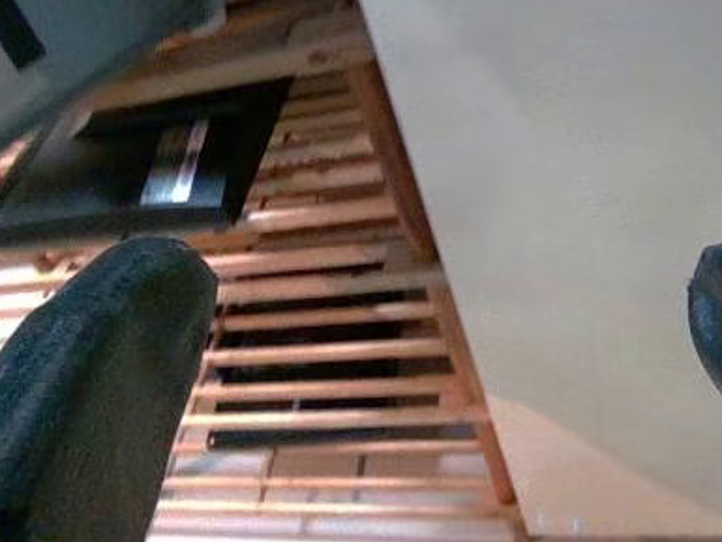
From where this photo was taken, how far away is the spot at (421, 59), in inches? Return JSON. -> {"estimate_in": 13.3}
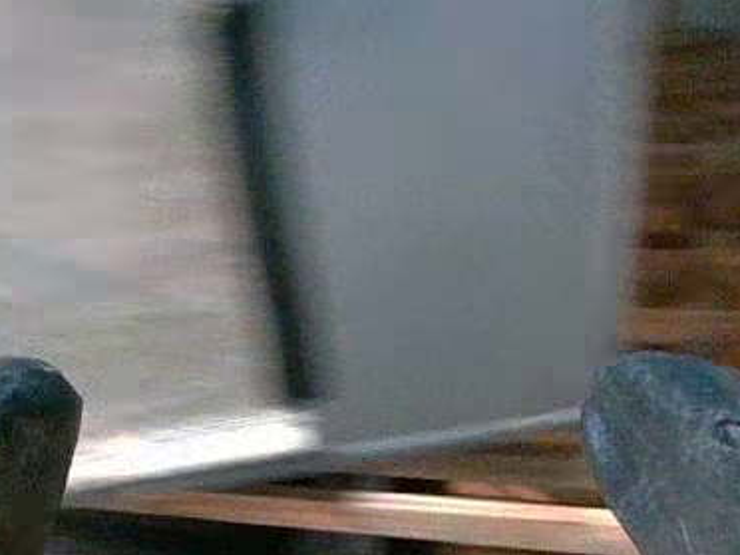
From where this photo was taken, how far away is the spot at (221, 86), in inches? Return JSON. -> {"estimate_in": 6.3}
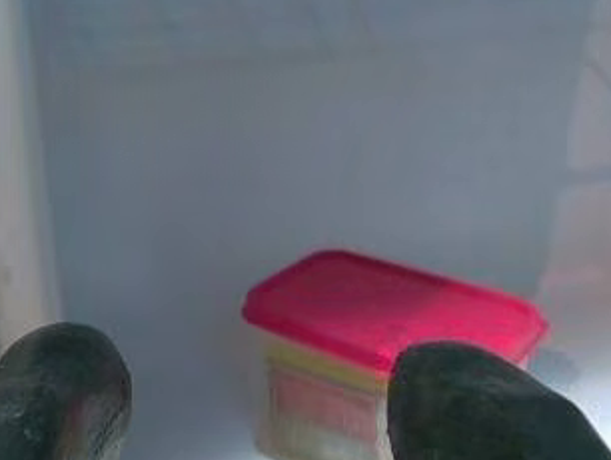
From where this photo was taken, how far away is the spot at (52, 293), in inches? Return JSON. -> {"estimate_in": 4.8}
